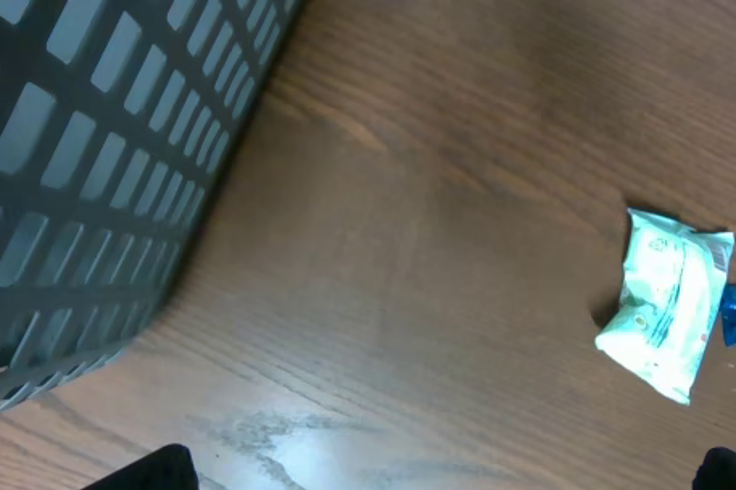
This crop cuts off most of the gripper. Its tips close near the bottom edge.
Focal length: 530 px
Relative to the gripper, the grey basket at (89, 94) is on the left.
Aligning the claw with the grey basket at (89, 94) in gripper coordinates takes 12 cm left and 5 cm up.
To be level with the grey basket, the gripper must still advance 12 cm.
